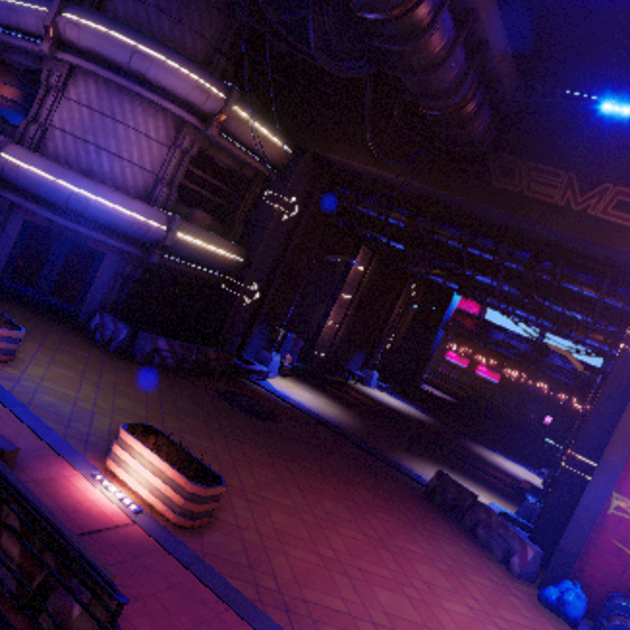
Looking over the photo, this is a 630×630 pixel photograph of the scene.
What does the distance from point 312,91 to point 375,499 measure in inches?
609

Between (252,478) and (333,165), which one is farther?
(333,165)

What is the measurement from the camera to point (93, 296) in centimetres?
2011

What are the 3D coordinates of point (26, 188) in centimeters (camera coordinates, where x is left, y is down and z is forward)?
(892, -390, 1797)

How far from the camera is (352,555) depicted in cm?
1309

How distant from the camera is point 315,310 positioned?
31665 mm

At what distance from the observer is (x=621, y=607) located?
1481 cm

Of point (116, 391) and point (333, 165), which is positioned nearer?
point (116, 391)

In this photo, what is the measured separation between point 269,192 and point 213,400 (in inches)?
367

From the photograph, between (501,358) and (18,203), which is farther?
(501,358)

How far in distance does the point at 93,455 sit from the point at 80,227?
9.28 m

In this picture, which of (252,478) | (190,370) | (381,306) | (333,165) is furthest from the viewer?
(381,306)

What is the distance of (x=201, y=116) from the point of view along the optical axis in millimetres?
19751

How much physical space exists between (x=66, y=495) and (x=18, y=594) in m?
2.90

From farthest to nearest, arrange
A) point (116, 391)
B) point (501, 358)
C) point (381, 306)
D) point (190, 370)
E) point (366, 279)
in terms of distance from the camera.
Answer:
point (501, 358)
point (381, 306)
point (366, 279)
point (190, 370)
point (116, 391)

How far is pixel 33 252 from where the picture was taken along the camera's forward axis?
19.4 m

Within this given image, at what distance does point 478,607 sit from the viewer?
13.7m

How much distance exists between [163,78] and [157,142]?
217 centimetres

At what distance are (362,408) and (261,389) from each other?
311 inches

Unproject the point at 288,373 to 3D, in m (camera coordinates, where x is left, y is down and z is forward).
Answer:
(1.34, 2.66, 28.80)

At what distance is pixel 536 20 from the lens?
21277 millimetres

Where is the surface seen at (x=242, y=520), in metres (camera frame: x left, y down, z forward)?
(1.46, 3.93, 12.08)

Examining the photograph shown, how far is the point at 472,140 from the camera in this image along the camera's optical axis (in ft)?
65.0
